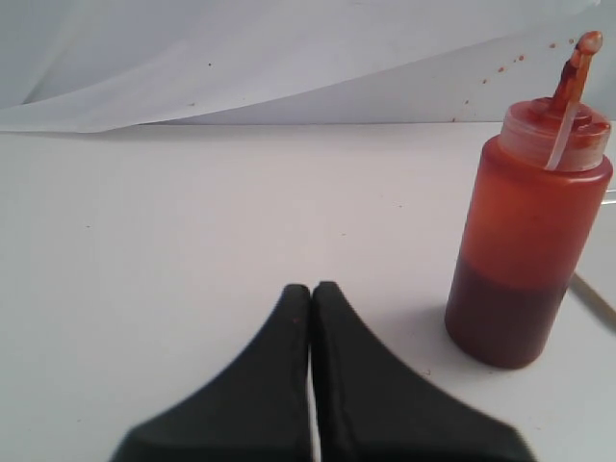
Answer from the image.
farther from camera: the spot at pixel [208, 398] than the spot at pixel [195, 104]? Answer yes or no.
no
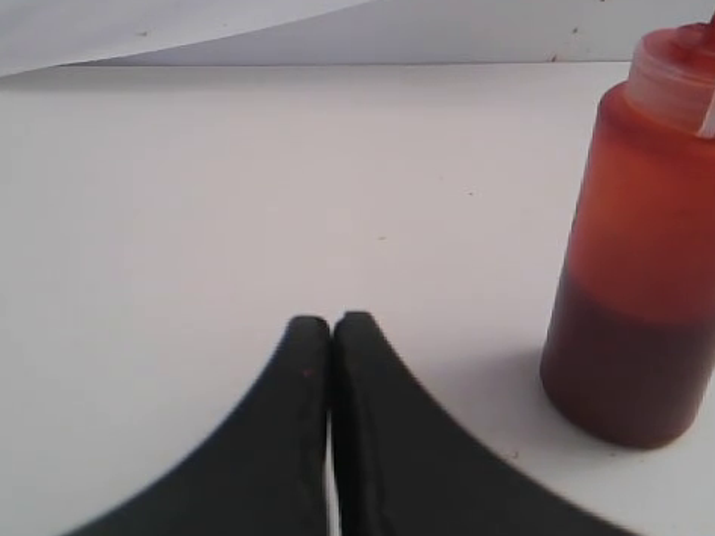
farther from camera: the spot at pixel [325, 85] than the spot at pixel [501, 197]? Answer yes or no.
yes
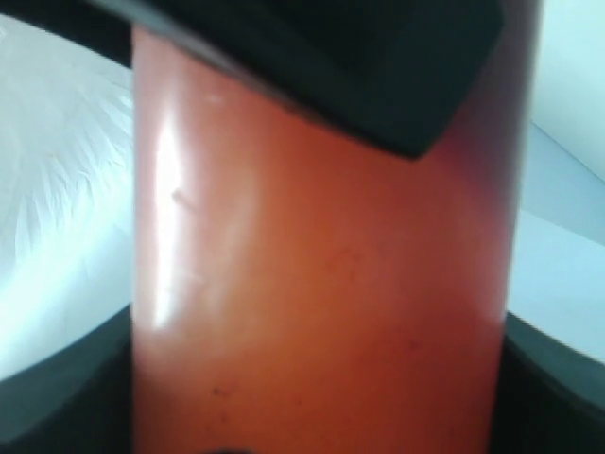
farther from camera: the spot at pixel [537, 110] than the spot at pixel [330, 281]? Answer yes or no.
yes
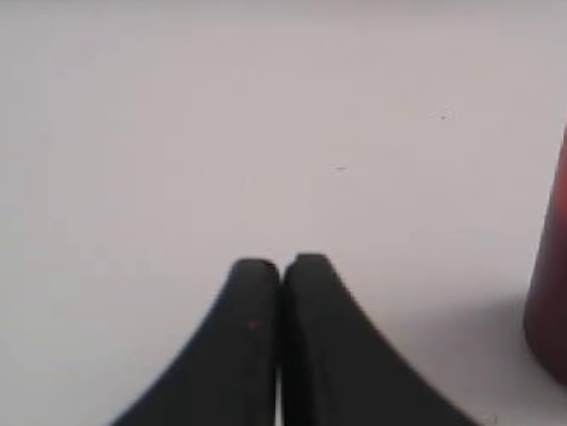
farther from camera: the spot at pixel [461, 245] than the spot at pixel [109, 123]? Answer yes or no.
no
